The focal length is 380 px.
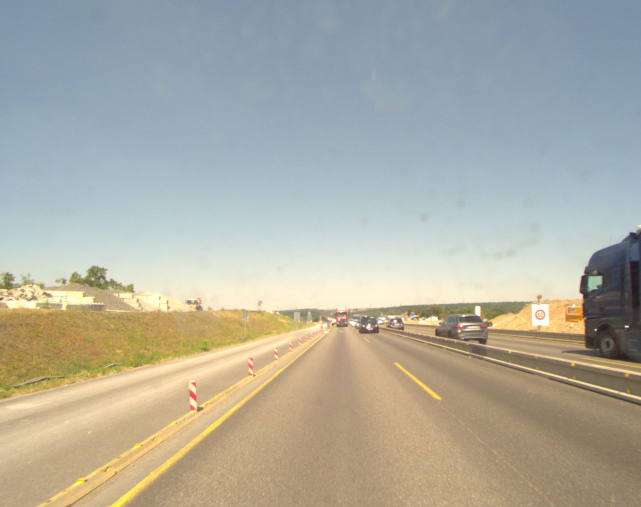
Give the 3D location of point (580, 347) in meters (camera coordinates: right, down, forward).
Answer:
(12.33, 4.42, 16.82)

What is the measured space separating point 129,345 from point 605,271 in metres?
22.2

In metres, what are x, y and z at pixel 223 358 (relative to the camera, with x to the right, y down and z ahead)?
(-4.60, 5.00, 17.61)

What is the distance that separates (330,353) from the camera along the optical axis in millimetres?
17829

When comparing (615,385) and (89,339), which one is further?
(89,339)

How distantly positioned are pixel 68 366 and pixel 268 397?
11013 millimetres

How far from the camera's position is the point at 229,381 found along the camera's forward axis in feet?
33.5

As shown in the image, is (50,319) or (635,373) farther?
(50,319)

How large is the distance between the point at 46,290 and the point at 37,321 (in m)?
33.8

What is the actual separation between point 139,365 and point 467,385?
1358 centimetres

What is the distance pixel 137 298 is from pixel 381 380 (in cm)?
5114

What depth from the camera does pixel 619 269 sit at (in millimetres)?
11458

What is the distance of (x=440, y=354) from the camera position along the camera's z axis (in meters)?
15.5

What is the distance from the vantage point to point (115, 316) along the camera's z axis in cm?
2418

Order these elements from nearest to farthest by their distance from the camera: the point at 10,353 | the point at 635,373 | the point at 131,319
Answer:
1. the point at 635,373
2. the point at 10,353
3. the point at 131,319

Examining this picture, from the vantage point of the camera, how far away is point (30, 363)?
1410 centimetres

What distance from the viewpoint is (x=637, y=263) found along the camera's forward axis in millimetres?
10750

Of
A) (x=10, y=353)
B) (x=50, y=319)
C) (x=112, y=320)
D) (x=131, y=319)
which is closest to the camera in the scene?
(x=10, y=353)

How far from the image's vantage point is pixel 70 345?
16.8 m

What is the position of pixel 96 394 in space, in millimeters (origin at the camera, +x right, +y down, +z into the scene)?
(-5579, 3549, 9284)

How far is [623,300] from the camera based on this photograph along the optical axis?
11.0 metres

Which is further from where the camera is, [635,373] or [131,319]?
[131,319]

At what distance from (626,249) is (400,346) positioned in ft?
38.5
